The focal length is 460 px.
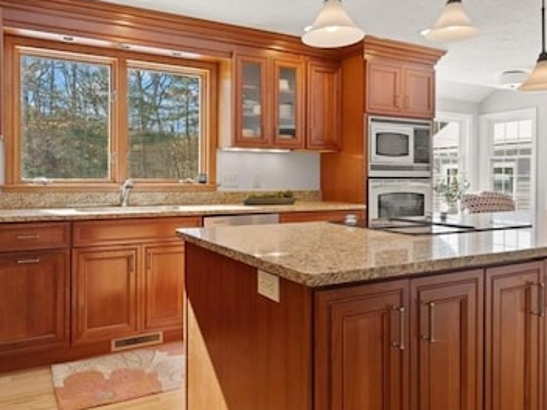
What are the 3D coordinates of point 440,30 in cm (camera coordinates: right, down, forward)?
(74, -79, 205)

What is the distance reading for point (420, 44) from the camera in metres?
4.27

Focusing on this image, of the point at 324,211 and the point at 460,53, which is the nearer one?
the point at 324,211

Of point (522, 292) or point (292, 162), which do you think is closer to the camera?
point (522, 292)

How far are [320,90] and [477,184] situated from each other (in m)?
3.75

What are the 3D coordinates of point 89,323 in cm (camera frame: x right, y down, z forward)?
(-118, 75, 293)

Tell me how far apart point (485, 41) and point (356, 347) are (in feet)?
12.6

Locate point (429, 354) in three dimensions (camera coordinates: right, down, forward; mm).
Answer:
(464, 444, 1433)

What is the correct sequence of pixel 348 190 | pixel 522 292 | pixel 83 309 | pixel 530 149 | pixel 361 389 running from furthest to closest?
1. pixel 530 149
2. pixel 348 190
3. pixel 83 309
4. pixel 522 292
5. pixel 361 389

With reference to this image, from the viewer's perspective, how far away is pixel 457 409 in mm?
1512

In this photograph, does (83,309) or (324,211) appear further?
(324,211)

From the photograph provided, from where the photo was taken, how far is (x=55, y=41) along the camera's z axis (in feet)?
10.8

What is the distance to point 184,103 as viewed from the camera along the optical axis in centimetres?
395

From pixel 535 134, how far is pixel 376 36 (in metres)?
3.54

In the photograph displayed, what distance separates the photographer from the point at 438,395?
1.47 metres

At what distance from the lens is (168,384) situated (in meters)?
2.65

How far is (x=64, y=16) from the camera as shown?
304 centimetres

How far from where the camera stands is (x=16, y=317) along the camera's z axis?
2.71 metres

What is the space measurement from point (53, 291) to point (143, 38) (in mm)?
1918

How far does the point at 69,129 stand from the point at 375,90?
264 cm

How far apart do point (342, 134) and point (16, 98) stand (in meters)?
2.79

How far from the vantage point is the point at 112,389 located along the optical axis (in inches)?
101

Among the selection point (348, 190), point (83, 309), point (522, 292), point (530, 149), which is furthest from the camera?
point (530, 149)
